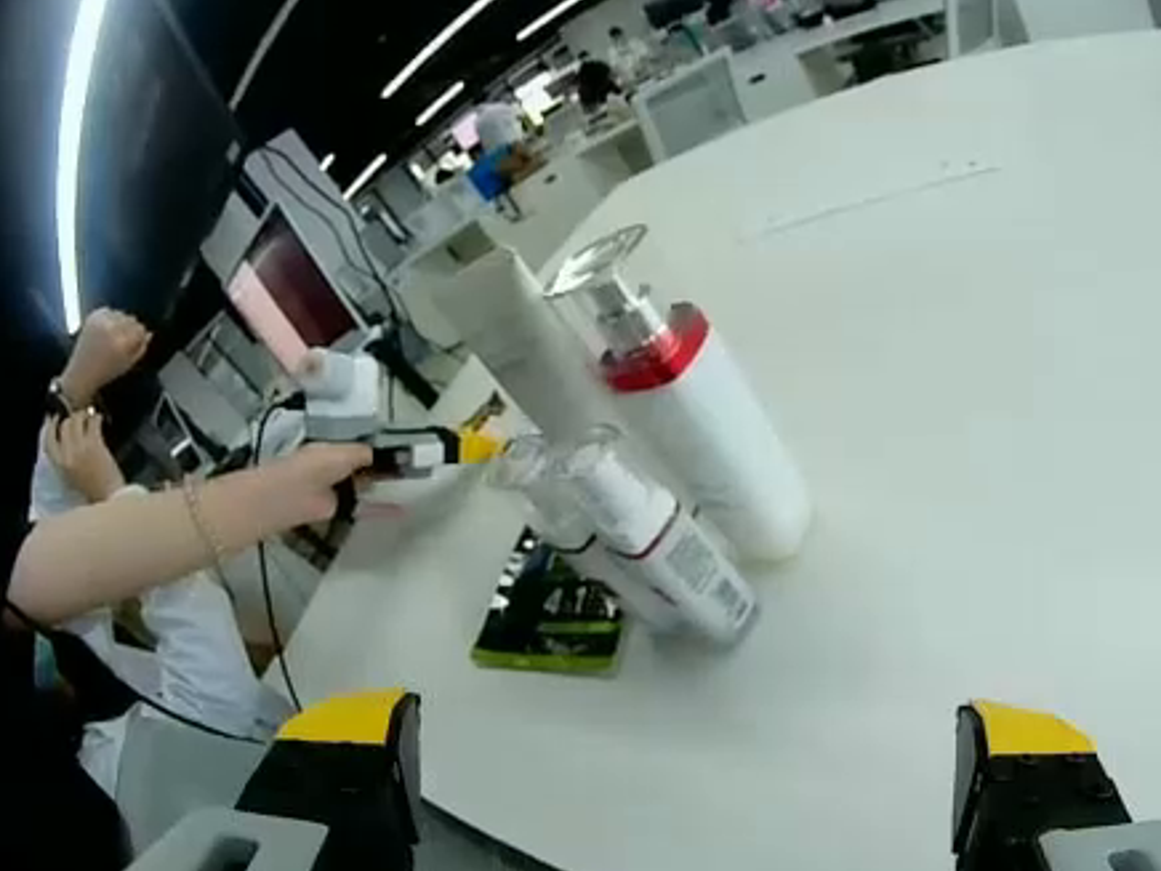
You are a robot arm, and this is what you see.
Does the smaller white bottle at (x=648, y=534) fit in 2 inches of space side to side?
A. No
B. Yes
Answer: B. Yes
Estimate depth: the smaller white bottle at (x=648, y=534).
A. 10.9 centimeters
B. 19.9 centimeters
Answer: B. 19.9 centimeters
